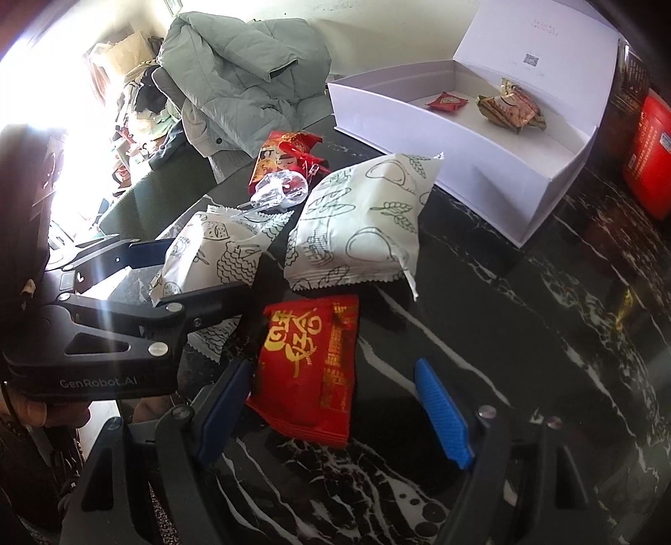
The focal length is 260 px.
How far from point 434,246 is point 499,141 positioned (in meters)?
0.171

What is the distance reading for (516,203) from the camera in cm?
12.2

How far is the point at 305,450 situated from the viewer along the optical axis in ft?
0.368

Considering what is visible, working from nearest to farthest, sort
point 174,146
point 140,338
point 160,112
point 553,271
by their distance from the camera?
point 140,338 → point 553,271 → point 174,146 → point 160,112

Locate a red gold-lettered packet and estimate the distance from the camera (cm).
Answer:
(310, 369), 11.1 cm

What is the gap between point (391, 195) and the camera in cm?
11.4

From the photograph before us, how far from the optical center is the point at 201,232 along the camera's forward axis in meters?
0.136

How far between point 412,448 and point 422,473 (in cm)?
1.4

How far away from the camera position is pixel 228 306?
0.126 m

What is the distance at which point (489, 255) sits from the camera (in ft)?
0.468

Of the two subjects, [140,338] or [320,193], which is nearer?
[140,338]

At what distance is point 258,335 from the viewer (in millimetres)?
148

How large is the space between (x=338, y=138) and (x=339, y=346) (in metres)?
0.218

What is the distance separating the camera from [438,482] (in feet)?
0.301

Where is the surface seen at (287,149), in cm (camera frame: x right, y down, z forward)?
(-3.6, -11.3, 18.2)

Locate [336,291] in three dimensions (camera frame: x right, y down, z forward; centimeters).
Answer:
(0.2, 0.1, 15.2)

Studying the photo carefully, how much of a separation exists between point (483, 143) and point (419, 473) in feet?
0.599

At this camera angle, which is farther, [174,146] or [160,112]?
[160,112]
